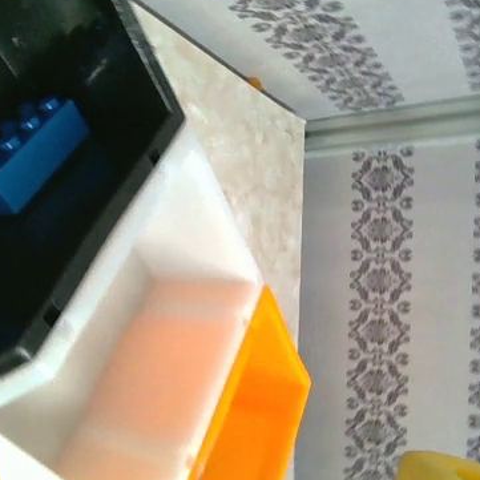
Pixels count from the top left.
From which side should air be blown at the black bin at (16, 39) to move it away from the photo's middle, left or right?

right

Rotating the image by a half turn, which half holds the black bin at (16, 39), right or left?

right

